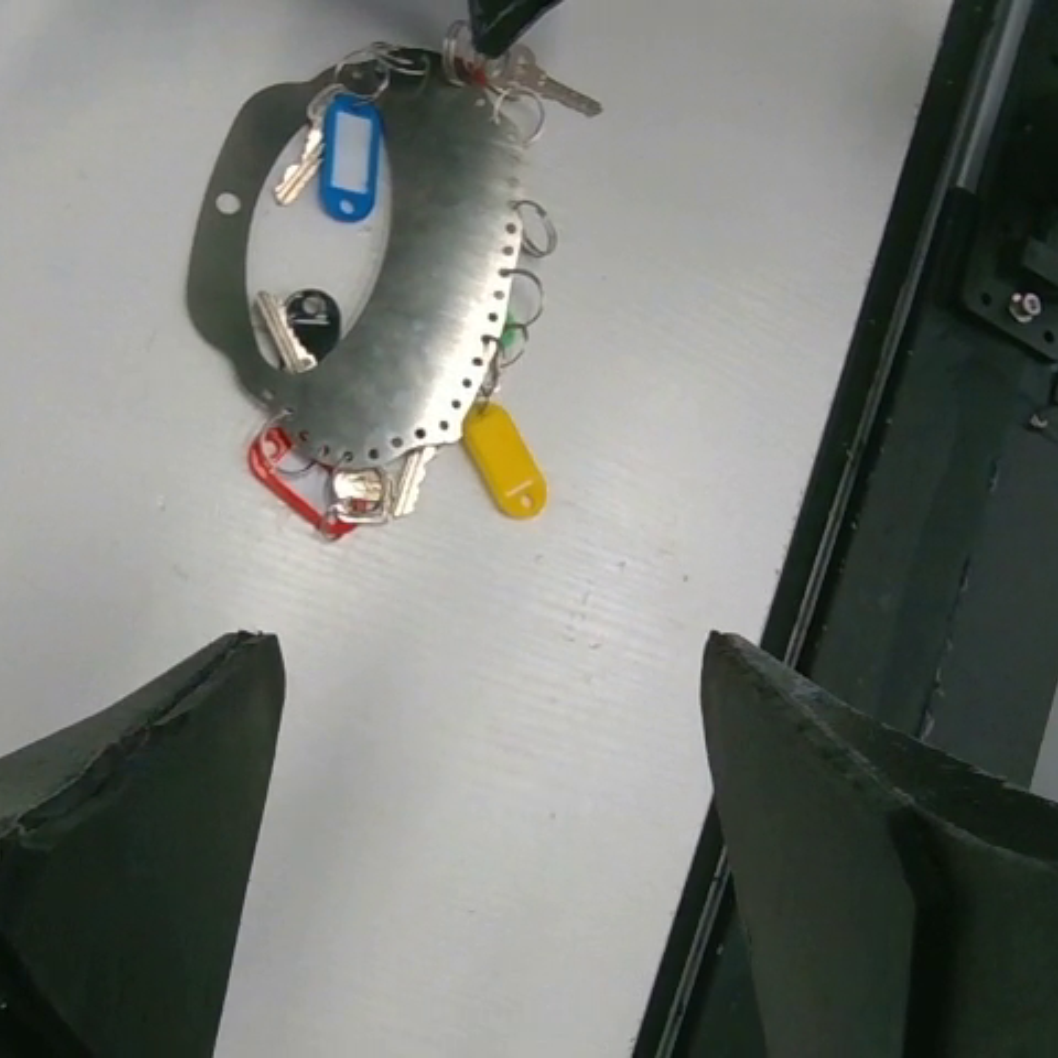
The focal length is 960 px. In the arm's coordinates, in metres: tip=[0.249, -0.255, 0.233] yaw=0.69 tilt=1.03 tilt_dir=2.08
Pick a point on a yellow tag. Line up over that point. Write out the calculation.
Yellow tag: pixel (494, 441)
Going straight down, the gripper lands at: (328, 656)
Gap right in the picture ≈ 0.060 m
Gap up in the picture ≈ 0.082 m
Picture right, in the arm's axes = (cos(yaw), sin(yaw)) = (cos(0.69), sin(0.69)) = (0.771, 0.637)
Picture up, in the arm's axes = (-sin(yaw), cos(yaw)) = (-0.637, 0.771)
Move = gap right * picture right + gap up * picture up = 0.060 * (0.771, 0.637) + 0.082 * (-0.637, 0.771) = (-0.006, 0.101) m
New position = tip + move = (0.249, -0.255) + (-0.006, 0.101) = (0.243, -0.154) m
Distance to move = sqrt((-0.006)^2 + 0.101^2) = 0.101 m
Lined up to begin with (within 0.02 m)? 0.101 >= 0.02, so no
